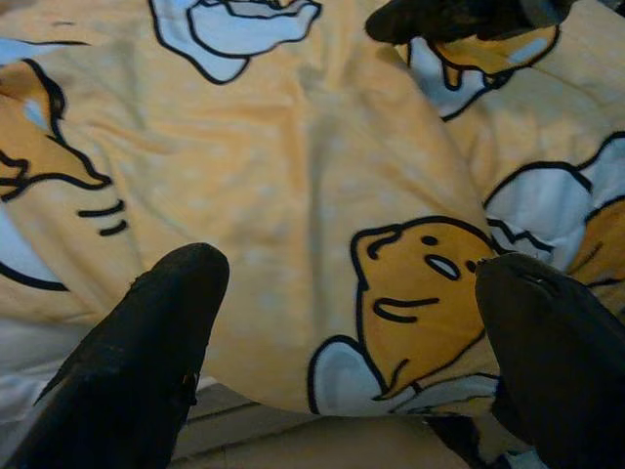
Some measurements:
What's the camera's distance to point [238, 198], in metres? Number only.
0.286

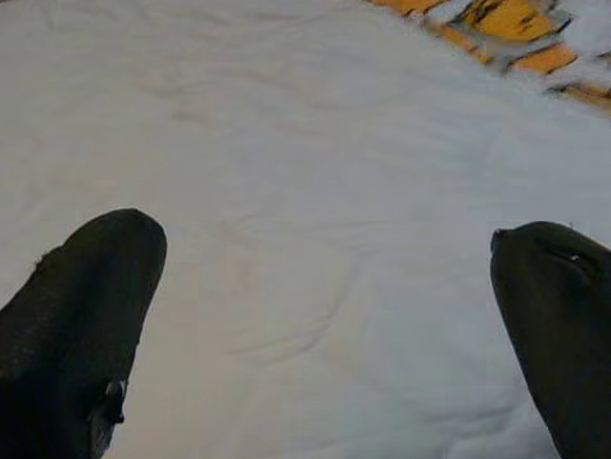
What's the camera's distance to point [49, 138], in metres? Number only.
0.577

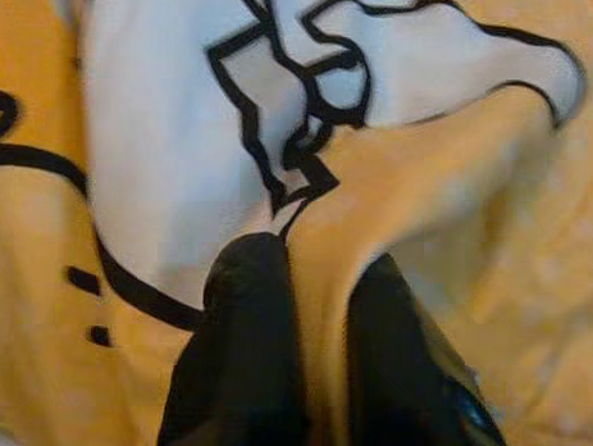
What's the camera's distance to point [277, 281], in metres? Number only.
0.073

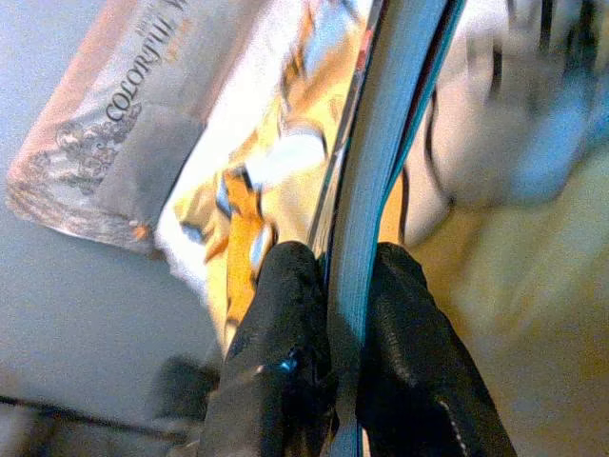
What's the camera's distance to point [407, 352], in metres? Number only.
0.062

